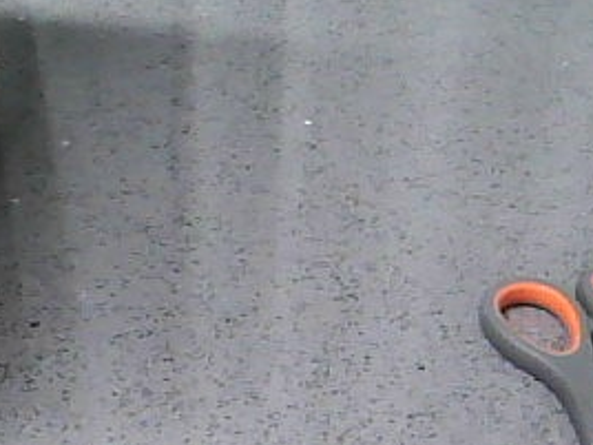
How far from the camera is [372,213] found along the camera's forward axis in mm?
487

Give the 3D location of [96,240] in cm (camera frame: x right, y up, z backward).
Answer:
(-8.5, -0.8, -45.9)

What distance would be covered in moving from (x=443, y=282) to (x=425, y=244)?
2.6 centimetres

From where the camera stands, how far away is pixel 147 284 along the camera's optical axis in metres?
0.438

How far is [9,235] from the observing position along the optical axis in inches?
18.02

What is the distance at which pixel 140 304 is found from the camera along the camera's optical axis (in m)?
0.427

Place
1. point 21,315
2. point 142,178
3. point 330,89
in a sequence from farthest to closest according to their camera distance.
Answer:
1. point 330,89
2. point 142,178
3. point 21,315

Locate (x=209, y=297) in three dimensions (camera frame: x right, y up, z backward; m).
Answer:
(-0.035, -0.030, -0.434)

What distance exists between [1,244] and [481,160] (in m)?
0.229

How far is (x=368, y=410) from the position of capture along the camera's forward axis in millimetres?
387

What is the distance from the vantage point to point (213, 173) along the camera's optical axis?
50.7 centimetres

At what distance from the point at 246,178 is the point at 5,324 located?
140mm

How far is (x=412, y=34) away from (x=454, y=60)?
0.119 feet

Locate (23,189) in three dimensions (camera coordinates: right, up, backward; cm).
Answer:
(-12.1, 1.5, -48.6)

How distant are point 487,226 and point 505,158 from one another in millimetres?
61

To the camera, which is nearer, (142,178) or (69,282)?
(69,282)

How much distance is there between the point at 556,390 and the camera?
1.299ft

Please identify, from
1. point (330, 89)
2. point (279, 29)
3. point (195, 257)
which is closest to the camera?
point (195, 257)

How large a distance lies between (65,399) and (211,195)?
5.47 inches

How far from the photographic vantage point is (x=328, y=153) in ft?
1.723

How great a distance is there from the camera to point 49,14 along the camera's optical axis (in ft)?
2.065

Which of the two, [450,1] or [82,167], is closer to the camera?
[82,167]

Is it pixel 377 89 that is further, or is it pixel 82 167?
pixel 377 89
